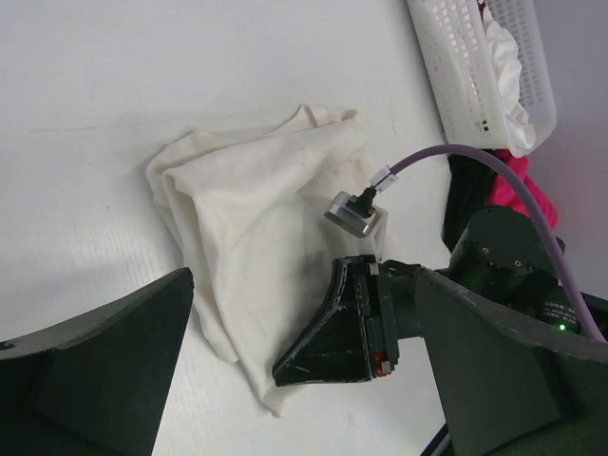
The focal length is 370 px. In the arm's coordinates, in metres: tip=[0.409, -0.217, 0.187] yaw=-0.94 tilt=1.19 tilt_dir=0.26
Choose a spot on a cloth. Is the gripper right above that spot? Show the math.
Cloth: at (241, 203)
Spot straight below the gripper: (149, 285)
Error right in the image: about 0.044 m
Error up in the image: about 0.059 m
Image right, in the arm's axes = (cos(yaw), sin(yaw)) = (cos(-0.94), sin(-0.94)) = (0.590, -0.808)
Image up, in the arm's axes = (-sin(yaw), cos(yaw)) = (0.808, 0.590)
Move = error right * image right + error up * image up = 0.044 * (0.590, -0.808) + 0.059 * (0.808, 0.590) = (0.074, -0.001) m
Goal = tip + move = (0.409, -0.217) + (0.074, -0.001) = (0.483, -0.218) m
Distance to move = sqrt(0.074^2 + (-0.001)^2) = 0.074 m
Lined up (within 0.02 m)? 0.074 >= 0.02, so no
